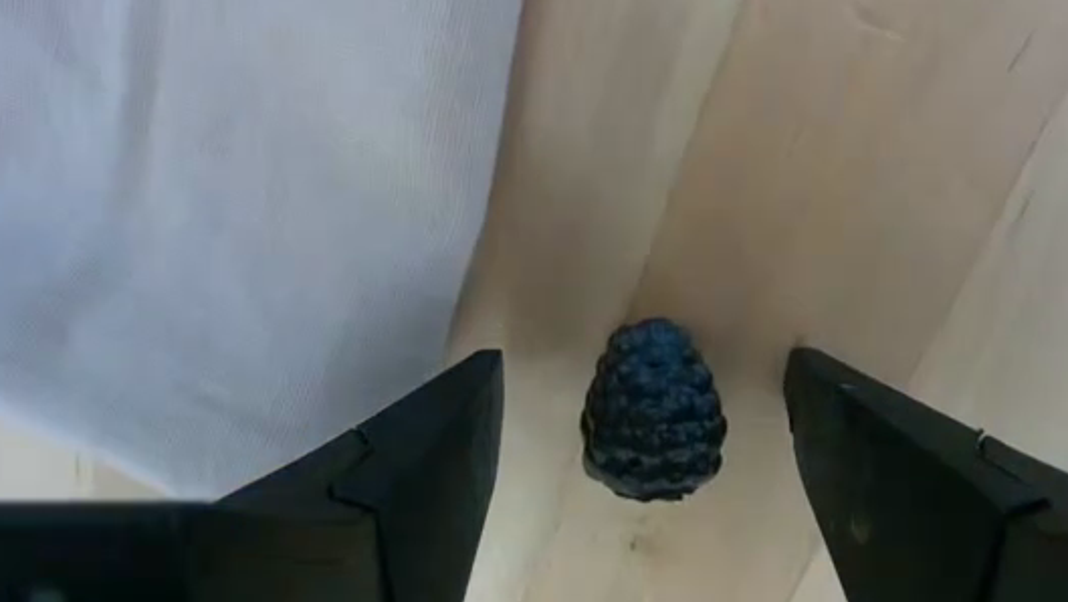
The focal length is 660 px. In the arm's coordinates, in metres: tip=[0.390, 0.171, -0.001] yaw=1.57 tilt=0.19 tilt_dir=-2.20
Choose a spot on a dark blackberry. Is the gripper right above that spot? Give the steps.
Dark blackberry: pixel (651, 411)
Where the gripper would land: (651, 382)
Error right in the image ≈ 0.001 m
Error up in the image ≈ 0.002 m
Image right, in the arm's axes = (cos(yaw), sin(yaw)) = (cos(1.57), sin(1.57)) = (0.001, 1.000)
Image up, in the arm's axes = (-sin(yaw), cos(yaw)) = (-1.000, 0.001)
Move = error right · image right + error up · image up = 0.001 · (0.001, 1.000) + 0.002 · (-1.000, 0.001) = (-0.002, 0.001) m
Target = tip + move = (0.390, 0.171) + (-0.002, 0.001) = (0.388, 0.172) m
Length of the move = √((-0.002)² + 0.001²) = 0.002 m
Lined up (within 0.02 m)? 0.002 < 0.02, so yes
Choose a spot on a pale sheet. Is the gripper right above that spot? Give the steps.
Pale sheet: pixel (225, 142)
Where the gripper would land: (651, 382)
Error right in the image ≈ -0.061 m
Error up in the image ≈ 0.040 m
Image right, in the arm's axes = (cos(yaw), sin(yaw)) = (cos(1.57), sin(1.57)) = (0.001, 1.000)
Image up, in the arm's axes = (-sin(yaw), cos(yaw)) = (-1.000, 0.001)
Move = error right · image right + error up · image up = -0.061 · (0.001, 1.000) + 0.040 · (-1.000, 0.001) = (-0.040, -0.061) m
Target = tip + move = (0.390, 0.171) + (-0.040, -0.061) = (0.350, 0.110) m
Length of the move = √((-0.040)² + (-0.061)²) = 0.073 m
Lined up (within 0.02 m)? 0.073 ≥ 0.02, so no
